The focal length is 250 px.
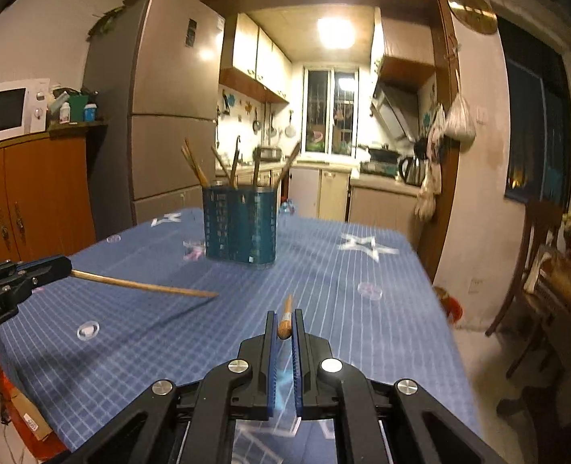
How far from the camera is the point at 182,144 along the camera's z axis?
3.429 feet

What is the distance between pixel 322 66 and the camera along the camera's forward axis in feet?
9.83

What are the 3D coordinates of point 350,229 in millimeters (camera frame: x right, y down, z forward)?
(183, -8, 687)

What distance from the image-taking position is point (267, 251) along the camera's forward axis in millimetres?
446

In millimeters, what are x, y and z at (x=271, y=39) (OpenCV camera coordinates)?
(-150, -2245, 2232)

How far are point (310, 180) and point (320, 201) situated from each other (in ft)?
0.97

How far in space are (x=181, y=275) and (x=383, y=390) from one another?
0.40 meters

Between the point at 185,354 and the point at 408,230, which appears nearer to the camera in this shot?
the point at 185,354

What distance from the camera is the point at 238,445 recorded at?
136mm

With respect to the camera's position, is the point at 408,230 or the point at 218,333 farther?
the point at 408,230

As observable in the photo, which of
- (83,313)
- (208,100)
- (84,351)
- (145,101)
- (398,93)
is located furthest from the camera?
(398,93)

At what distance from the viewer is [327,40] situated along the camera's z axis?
7.232ft

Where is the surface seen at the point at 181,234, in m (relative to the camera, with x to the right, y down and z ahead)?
(-0.267, 0.003, 0.602)

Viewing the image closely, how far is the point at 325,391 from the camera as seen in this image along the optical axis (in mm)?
61

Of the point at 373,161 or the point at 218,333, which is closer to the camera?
the point at 218,333

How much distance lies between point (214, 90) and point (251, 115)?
1.98 metres

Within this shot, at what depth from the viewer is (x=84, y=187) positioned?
0.81 meters

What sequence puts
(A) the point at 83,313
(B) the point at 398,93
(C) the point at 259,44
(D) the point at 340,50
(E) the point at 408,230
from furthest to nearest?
(D) the point at 340,50 > (C) the point at 259,44 > (B) the point at 398,93 > (E) the point at 408,230 > (A) the point at 83,313

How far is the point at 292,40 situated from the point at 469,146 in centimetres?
238.1

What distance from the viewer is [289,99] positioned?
317.7 cm

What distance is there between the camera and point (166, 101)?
88.7cm

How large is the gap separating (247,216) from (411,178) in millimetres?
1489

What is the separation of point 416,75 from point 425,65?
0.26m
